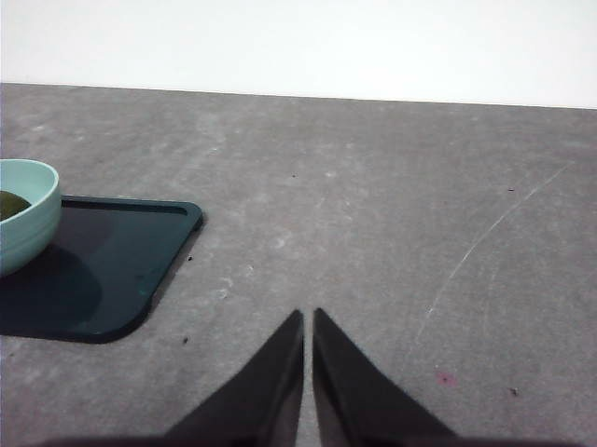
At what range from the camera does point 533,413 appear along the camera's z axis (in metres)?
0.224

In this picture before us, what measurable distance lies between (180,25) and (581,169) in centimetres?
59.2

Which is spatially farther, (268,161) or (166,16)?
(166,16)

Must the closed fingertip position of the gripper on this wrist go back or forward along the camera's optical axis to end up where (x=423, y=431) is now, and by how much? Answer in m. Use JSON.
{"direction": "back", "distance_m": 0.057}

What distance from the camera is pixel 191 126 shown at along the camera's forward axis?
1.910 ft

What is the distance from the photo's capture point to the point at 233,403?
0.246 feet

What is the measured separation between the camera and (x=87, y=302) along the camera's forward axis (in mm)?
289

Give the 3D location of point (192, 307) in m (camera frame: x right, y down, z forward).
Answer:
(-0.078, 0.059, 0.290)

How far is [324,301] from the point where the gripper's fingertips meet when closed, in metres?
0.173

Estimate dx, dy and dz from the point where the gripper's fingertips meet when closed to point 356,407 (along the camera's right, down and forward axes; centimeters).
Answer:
(0.8, 0.3, -5.0)

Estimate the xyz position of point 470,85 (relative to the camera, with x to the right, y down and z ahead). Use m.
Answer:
(0.251, -0.210, 0.645)

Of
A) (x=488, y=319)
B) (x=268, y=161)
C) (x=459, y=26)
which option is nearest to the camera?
(x=488, y=319)

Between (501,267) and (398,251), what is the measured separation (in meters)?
0.078

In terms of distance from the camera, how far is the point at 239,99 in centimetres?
68.4

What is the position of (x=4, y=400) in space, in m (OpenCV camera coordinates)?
(-0.166, 0.098, 0.229)

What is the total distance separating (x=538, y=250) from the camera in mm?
345

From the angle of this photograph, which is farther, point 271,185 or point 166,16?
point 166,16

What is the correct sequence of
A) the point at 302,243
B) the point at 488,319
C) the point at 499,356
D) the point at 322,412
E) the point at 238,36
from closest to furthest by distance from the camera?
the point at 322,412, the point at 499,356, the point at 488,319, the point at 302,243, the point at 238,36

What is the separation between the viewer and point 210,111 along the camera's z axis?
63.6cm

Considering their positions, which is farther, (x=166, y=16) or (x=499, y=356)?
(x=166, y=16)

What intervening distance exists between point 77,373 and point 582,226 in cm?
40.6

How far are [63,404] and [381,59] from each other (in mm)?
596

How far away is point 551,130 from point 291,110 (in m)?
0.361

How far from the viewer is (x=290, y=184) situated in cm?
43.9

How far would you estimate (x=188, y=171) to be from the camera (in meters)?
0.465

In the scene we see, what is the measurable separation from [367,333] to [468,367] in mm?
62

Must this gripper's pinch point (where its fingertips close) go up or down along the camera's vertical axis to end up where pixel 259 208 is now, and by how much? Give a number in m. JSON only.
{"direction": "up", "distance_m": 0.043}
